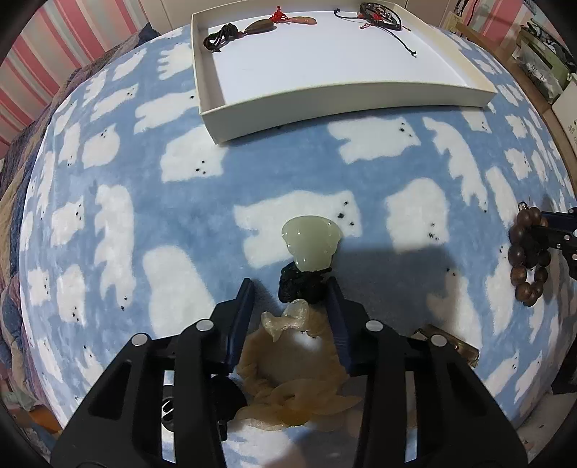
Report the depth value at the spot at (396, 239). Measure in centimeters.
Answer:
13.3 cm
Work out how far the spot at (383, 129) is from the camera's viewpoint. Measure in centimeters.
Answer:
15.4 cm
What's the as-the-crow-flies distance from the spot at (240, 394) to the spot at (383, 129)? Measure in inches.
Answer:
8.5 in
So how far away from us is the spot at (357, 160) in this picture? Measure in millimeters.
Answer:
146 mm
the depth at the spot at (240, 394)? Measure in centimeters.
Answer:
10.7 cm
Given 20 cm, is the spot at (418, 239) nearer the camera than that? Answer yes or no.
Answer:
yes
